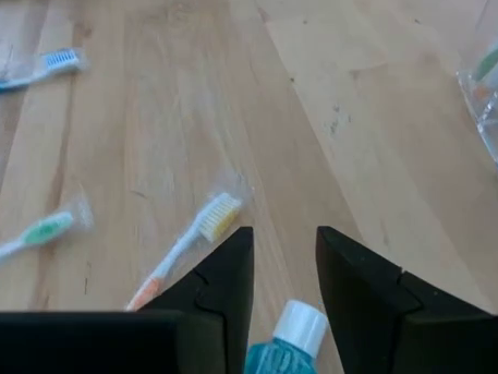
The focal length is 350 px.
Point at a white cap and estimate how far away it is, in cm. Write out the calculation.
Location: (303, 324)
Opposite edges: (281, 316), (323, 337)
Size in the image = √((323 − 281)² + (337 − 316)²) = 47 px
Real size ≈ 2.1 cm
Distance from the camera = focal length × real size ÷ size in the image = 350 × 2.1 ÷ 47 = 15.6 cm
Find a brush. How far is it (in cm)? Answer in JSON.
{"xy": [48, 228], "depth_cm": 21.9}
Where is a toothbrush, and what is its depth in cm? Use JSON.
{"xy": [216, 217], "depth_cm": 21.6}
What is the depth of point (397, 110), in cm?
26.1
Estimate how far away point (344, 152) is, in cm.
24.3
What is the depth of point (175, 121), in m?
0.279
